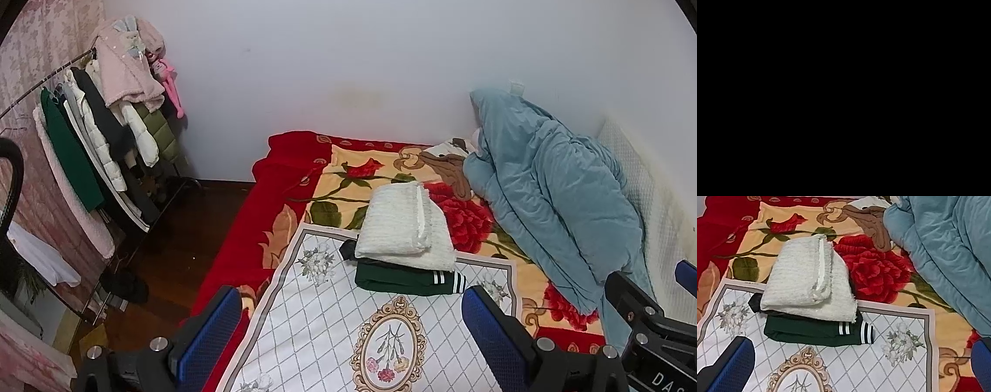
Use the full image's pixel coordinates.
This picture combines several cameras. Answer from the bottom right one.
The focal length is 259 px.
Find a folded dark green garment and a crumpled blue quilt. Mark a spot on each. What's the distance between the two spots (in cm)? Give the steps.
Folded dark green garment: pixel (818, 332), depth ≈ 86.4 cm
Crumpled blue quilt: pixel (982, 247), depth ≈ 96.4 cm
Gap in the image plane ≈ 70.3 cm
Depth gap = 96.4 - 86.4 = 10.0 cm
Distance = √(gap in the image plane² + depth gap²) = √(70.3² + 10.0²) = 71.0 cm
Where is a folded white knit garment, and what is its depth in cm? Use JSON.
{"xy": [809, 279], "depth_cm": 88.5}
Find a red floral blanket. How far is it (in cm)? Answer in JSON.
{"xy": [729, 230], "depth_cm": 127.4}
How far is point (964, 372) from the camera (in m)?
0.860
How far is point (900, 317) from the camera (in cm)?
101.5
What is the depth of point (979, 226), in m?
0.973
